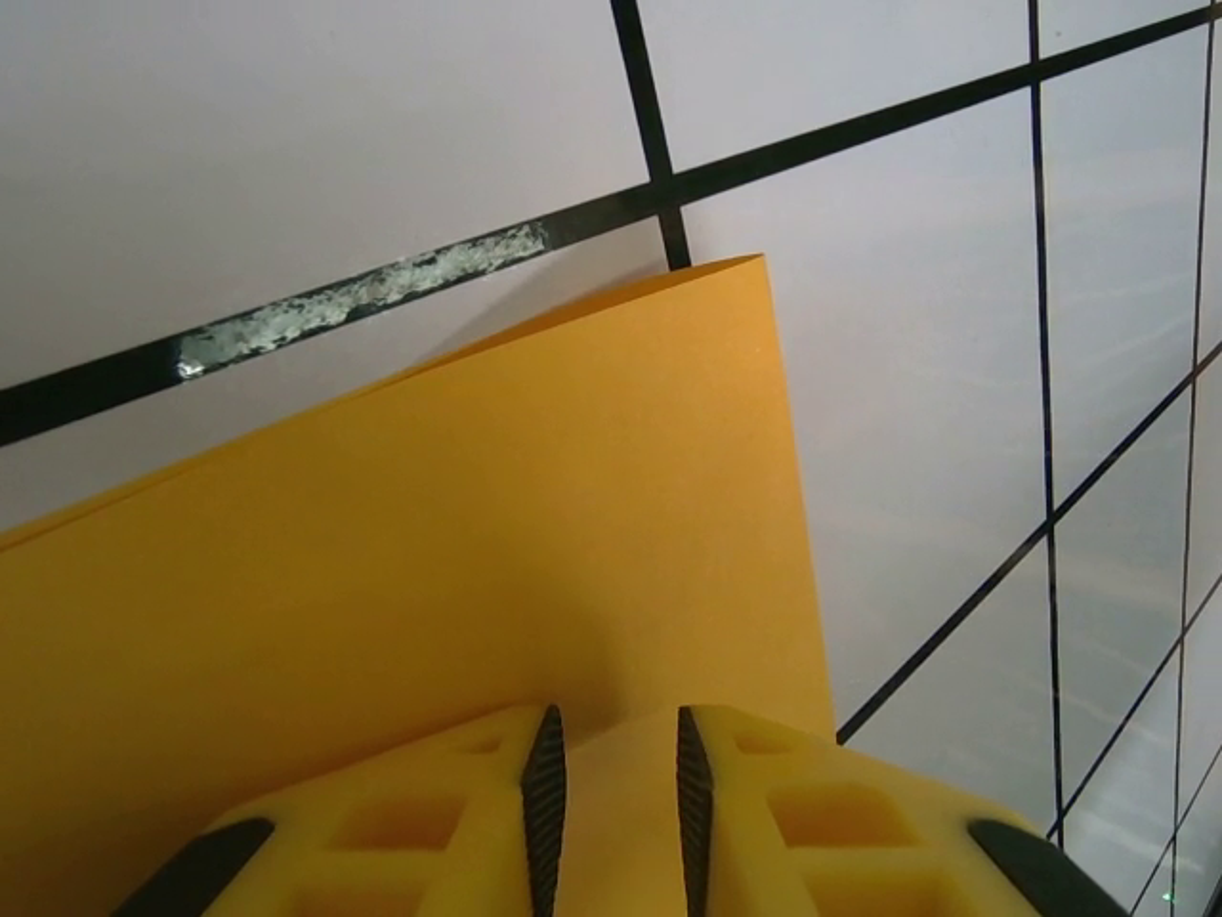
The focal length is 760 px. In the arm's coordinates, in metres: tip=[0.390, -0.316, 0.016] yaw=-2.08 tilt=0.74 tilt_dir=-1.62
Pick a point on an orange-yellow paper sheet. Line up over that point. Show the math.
Orange-yellow paper sheet: at (554, 514)
Going straight down, the gripper lands at: (609, 732)
Offset right in the picture ≈ -0.009 m
Offset up in the picture ≈ 0.029 m
Picture right, in the arm's axes = (cos(yaw), sin(yaw)) = (cos(-2.08), sin(-2.08)) = (-0.487, -0.873)
Picture up, in the arm's axes = (-sin(yaw), cos(yaw)) = (0.873, -0.487)
Move = offset right · picture right + offset up · picture up = -0.009 · (-0.487, -0.873) + 0.029 · (0.873, -0.487) = (0.030, -0.006) m
Goal = tip + move = (0.390, -0.316) + (0.030, -0.006) = (0.420, -0.322) m
Distance to move = √(0.030² + (-0.006)²) = 0.031 m
Lined up before moving (within 0.02 m)? 0.031 ≥ 0.02, so no
